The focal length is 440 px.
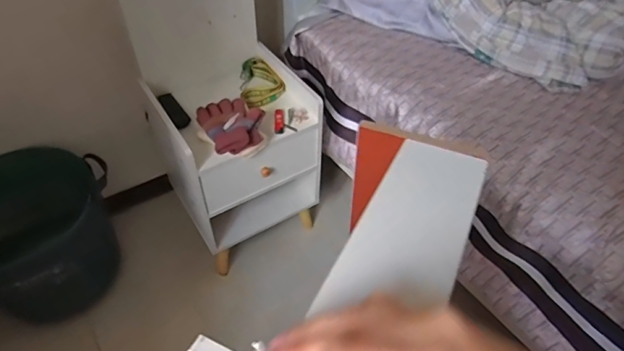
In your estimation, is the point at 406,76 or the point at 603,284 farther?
the point at 406,76

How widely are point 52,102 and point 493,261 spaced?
980 mm

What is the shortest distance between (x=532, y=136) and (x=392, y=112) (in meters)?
0.269

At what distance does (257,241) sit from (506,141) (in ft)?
2.370

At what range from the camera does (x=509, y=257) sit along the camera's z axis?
80.6 cm

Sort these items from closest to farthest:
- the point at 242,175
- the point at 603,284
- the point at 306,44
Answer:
1. the point at 603,284
2. the point at 242,175
3. the point at 306,44

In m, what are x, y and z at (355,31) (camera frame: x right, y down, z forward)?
(0.108, -0.356, 1.089)

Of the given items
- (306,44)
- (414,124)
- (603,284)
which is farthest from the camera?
(306,44)

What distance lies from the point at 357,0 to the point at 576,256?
73.1 cm

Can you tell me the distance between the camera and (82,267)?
3.526 ft

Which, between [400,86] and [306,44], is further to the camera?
[306,44]

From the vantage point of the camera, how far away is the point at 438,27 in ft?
3.295

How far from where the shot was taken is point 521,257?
78.7 cm

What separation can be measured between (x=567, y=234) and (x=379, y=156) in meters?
0.420

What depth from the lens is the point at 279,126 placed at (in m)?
0.987

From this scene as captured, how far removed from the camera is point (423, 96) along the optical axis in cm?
88.6

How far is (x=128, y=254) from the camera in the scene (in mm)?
1139

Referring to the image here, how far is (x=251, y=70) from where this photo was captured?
1.112 m

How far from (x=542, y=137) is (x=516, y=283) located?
27.1cm

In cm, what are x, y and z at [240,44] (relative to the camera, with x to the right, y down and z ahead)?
(-17.4, -31.7, 106.4)

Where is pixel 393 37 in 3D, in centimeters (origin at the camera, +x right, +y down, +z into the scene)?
(19.4, -32.7, 104.0)

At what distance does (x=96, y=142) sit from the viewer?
40.73 inches

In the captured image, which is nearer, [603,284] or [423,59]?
[603,284]
